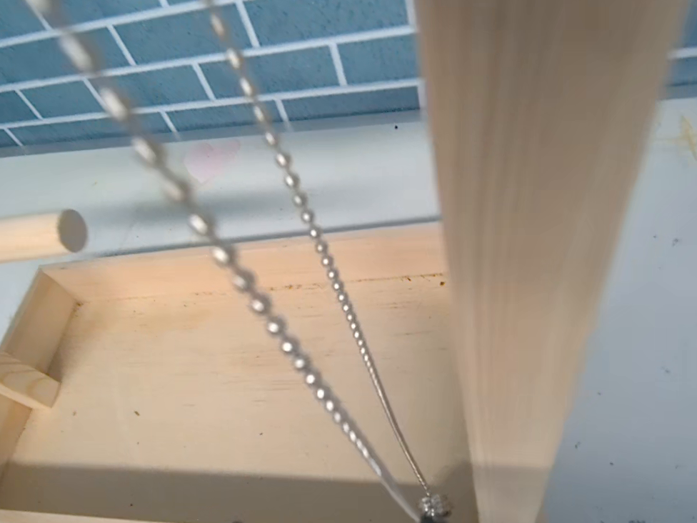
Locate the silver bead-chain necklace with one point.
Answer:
(257, 304)

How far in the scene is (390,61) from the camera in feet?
1.24

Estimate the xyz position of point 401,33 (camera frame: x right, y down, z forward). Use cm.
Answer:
(3.8, -15.6, 36.0)

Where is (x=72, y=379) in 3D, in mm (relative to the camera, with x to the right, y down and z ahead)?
(-179, 71, 300)

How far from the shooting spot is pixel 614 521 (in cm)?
20.3

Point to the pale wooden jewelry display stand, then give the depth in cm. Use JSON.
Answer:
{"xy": [553, 196], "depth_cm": 4.7}

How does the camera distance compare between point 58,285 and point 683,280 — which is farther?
point 58,285

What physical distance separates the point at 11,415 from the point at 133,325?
0.09 meters

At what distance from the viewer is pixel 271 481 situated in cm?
23.8

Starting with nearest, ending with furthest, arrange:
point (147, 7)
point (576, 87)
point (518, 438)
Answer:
1. point (576, 87)
2. point (518, 438)
3. point (147, 7)

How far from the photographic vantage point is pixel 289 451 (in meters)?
0.24

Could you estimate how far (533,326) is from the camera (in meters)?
0.06

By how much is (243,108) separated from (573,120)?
1.421 ft

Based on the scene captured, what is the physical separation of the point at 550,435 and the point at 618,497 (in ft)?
0.50

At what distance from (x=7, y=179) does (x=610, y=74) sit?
1.865ft

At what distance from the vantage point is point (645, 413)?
0.734ft

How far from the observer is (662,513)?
0.658 ft

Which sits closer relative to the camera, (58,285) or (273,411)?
(273,411)

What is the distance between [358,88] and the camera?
0.40 m
